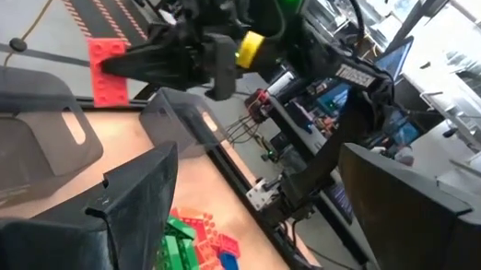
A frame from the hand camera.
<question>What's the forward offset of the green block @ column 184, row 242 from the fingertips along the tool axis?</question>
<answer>~256 mm</answer>
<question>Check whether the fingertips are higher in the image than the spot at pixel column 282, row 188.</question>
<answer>Yes</answer>
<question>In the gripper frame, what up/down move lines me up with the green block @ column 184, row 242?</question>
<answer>291 mm down</answer>
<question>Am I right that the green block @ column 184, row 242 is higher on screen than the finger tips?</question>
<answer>No</answer>
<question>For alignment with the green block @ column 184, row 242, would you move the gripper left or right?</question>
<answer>Left</answer>
